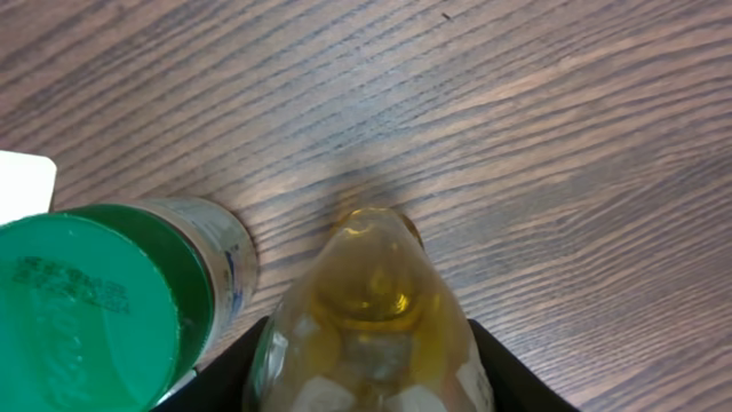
Which of the two, the surface at [217, 258] or the surface at [356, 214], is further from the camera? Use a full sentence.
Comparing how far the surface at [217, 258] and the surface at [356, 214] are from the camera, the farther is the surface at [356, 214].
Check whether the distance from the camera to the surface at [701, 379] is below 300 millimeters. Reply YES or NO.
YES
Please report the distance between the lens and the surface at [524, 160]. Give it in millimetres. Use a full sentence.
The estimated depth of the surface at [524, 160] from the camera is 184 millimeters.
